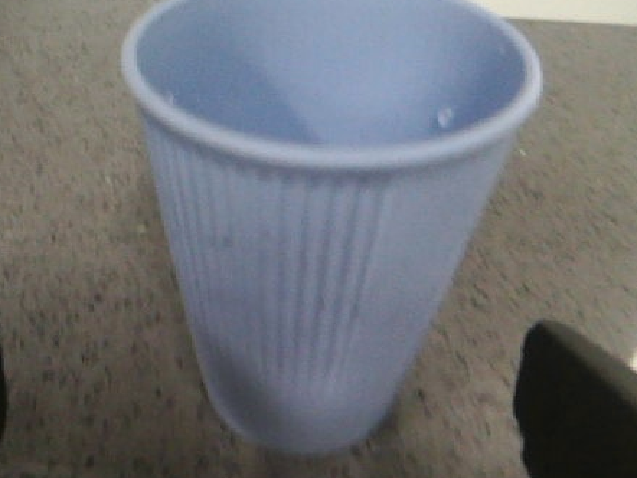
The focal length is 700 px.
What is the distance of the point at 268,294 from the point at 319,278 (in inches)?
0.46

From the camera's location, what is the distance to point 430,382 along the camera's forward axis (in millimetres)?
213

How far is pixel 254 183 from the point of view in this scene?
11.7cm

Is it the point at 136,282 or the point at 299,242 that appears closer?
the point at 299,242

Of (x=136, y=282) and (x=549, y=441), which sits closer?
(x=549, y=441)

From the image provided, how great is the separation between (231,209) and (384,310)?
3.9cm

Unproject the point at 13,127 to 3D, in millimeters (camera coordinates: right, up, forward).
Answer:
(-133, 49, 299)

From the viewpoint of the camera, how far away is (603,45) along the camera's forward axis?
1.268 ft

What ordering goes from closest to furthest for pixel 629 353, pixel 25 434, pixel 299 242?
pixel 299 242
pixel 25 434
pixel 629 353

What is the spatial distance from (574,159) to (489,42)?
6.81 inches

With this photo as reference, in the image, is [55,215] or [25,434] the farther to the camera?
[55,215]

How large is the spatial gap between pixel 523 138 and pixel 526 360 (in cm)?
22.8

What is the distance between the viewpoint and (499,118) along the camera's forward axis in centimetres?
12.0

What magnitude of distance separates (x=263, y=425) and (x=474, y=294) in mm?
93

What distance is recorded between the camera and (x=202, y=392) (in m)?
0.203

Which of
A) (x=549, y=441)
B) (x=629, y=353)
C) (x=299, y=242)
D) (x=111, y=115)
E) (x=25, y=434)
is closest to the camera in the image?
(x=549, y=441)

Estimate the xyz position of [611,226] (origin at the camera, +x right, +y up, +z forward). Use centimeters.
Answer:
(10.9, 0.5, 27.5)

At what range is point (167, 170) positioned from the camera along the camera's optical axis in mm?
129

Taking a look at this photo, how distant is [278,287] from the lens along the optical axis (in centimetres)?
13.5

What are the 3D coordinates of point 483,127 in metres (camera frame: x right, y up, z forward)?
(0.027, 0.019, 0.118)

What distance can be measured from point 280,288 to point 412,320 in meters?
0.034

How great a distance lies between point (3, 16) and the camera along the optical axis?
376 millimetres

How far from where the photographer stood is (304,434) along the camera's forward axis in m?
0.182
